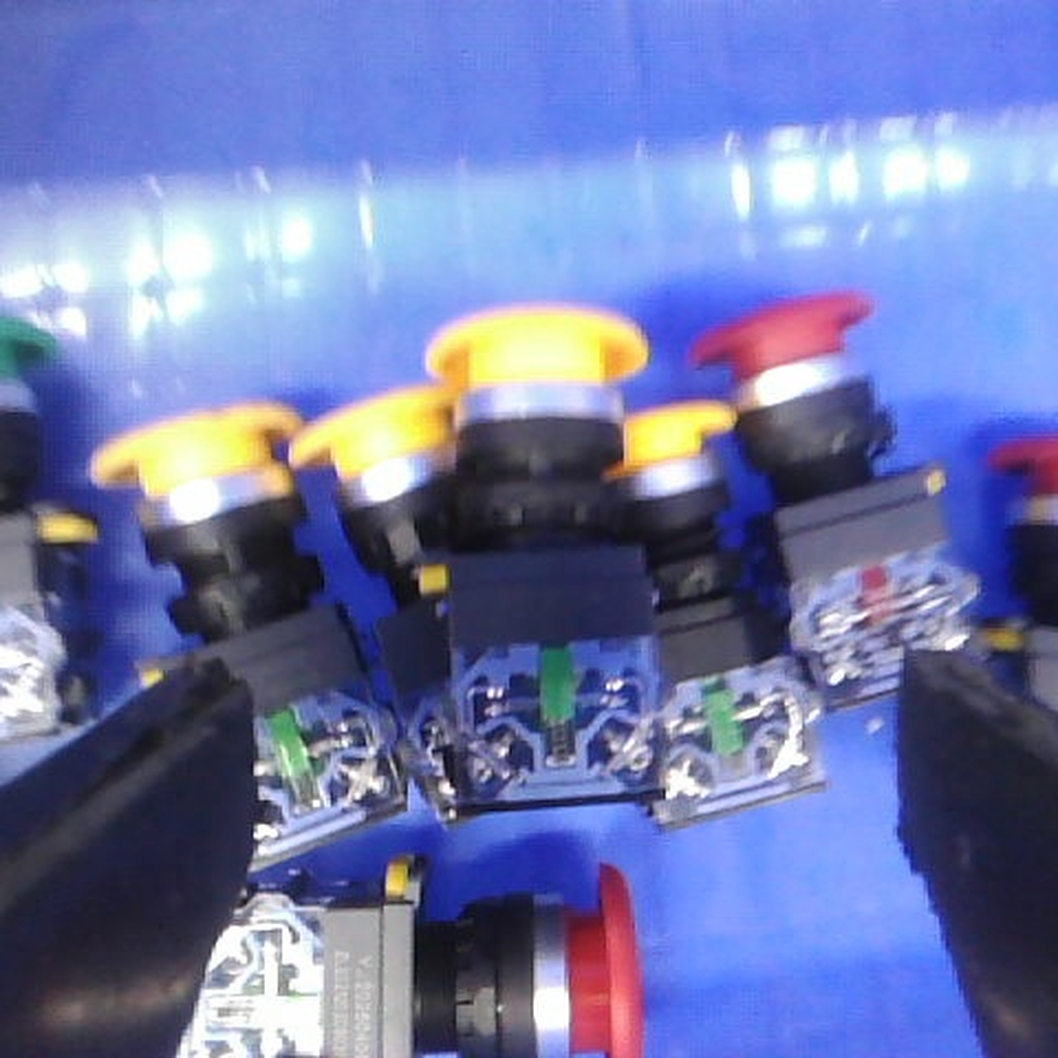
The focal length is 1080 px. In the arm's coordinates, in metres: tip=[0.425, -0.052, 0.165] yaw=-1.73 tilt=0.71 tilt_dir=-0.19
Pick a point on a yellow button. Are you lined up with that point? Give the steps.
Yellow button: pixel (527, 342)
Where the gripper would land if lowered vertically: (540, 816)
Error right in the image ≈ -0.005 m
Error up in the image ≈ 0.074 m
Image right, in the arm's axes = (cos(yaw), sin(yaw)) = (cos(-1.73), sin(-1.73)) = (-0.159, -0.987)
Image up, in the arm's axes = (-sin(yaw), cos(yaw)) = (0.987, -0.159)
Move = error right · image right + error up · image up = -0.005 · (-0.159, -0.987) + 0.074 · (0.987, -0.159) = (0.074, -0.007) m
Target = tip + move = (0.425, -0.052) + (0.074, -0.007) = (0.499, -0.059) m
Length of the move = √(0.074² + (-0.007)²) = 0.074 m
Lined up (within 0.02 m)? 0.074 ≥ 0.02, so no
